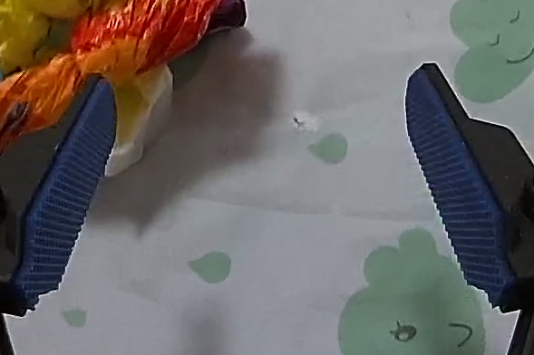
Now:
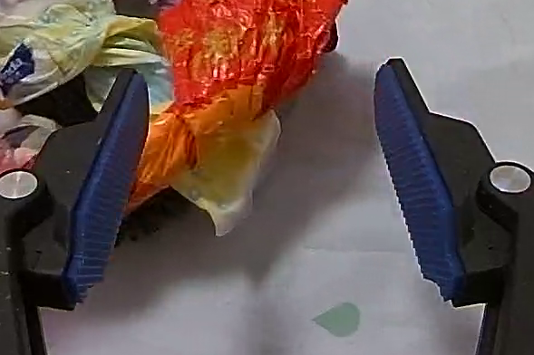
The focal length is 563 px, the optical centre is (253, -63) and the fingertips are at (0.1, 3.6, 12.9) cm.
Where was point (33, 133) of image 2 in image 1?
out of view
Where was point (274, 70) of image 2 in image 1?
[162, 27]
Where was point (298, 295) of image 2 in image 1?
[181, 245]
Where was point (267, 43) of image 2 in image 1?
[159, 3]
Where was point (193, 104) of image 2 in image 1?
[85, 48]
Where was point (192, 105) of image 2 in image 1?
[84, 49]
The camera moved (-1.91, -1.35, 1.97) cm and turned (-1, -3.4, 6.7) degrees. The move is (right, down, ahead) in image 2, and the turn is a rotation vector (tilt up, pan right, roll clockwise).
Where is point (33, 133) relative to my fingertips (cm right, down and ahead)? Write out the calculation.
Same point in image 1: out of view, so can't triangulate
Estimated depth ≈ 17.8 cm
Right of the camera ≈ -7.7 cm
Down from the camera ≈ 6.9 cm
From the fingertips = (right, down, depth) - fingertips = (-7.7, 6.9, 17.8) - (0.1, 3.6, 12.9) = (-7.8, 3.3, 4.9) cm
Between the fingers? no
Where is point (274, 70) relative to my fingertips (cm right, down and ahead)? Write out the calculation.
Same point in image 1: (162, 27)
Lens distortion: small
Without the rotation = (162, 27) rotated by (1, 3.4, -6.7) degrees = (207, 24)
Shift in x = 207 - 274 = -67 px
Pixels from centre = 207 - 253 = -46 px
Depth = (focal length · move right - pixels from centre · move ahead) / shift = (563 · (-1.91) - (-46) · 1.97) / (-67) = (-1075.33 - (-90.62)) / (-67) = -984.71 / (-67) = 14.7 cm
Right of the camera = (x - centre x) · depth / focal length = (274 - 253) · 14.7 / 563 = 0.5 cm
Down from the camera = (y - centre y) · depth / focal length = (70 - (-63)) · 14.7 / 563 = 3.5 cm
From the fingertips = (right, down, depth) - fingertips = (0.5, 3.5, 14.7) - (0.1, 3.6, 12.9) = (0.4, -0.1, 1.8) cm
Between the fingers? no
